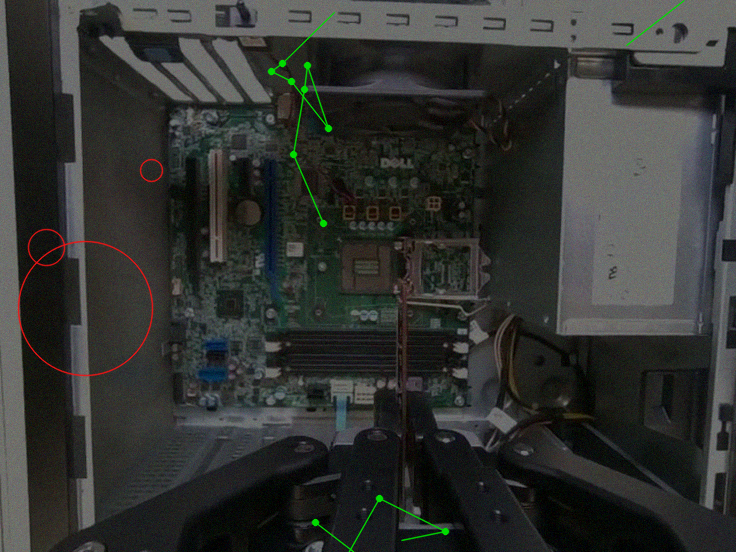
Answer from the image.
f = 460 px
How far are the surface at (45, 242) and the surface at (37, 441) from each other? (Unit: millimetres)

95 millimetres

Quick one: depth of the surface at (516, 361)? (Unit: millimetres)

388 millimetres

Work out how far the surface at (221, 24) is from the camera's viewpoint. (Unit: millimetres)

202 millimetres

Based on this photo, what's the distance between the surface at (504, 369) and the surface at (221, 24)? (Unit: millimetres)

315 millimetres

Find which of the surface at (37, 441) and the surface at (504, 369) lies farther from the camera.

the surface at (504, 369)

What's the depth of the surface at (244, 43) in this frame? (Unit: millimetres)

217 millimetres

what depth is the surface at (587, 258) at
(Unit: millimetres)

230 millimetres

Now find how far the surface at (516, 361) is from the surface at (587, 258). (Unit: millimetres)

178 millimetres

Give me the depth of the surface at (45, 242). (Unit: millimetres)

206 millimetres

